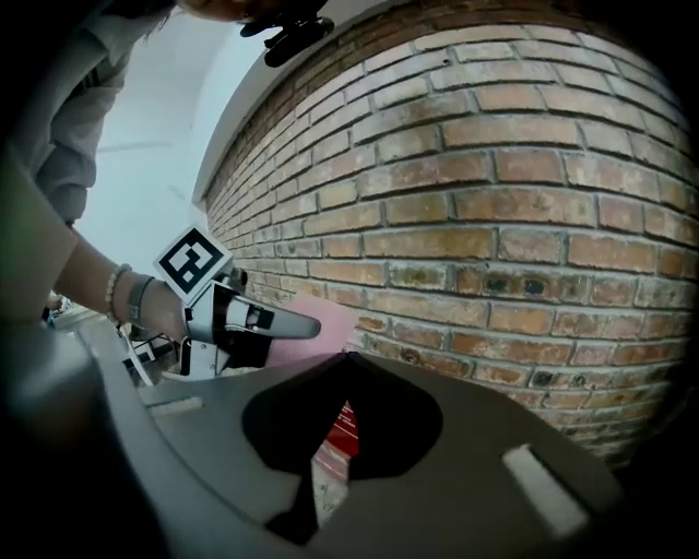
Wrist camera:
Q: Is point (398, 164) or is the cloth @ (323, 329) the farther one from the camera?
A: point (398, 164)
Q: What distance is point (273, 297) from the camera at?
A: about 65 centimeters
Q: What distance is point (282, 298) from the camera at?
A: about 61 centimeters
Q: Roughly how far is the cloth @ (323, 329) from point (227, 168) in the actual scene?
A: about 114 centimeters
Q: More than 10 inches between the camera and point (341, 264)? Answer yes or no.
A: yes
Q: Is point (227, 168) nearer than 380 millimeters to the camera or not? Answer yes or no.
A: no
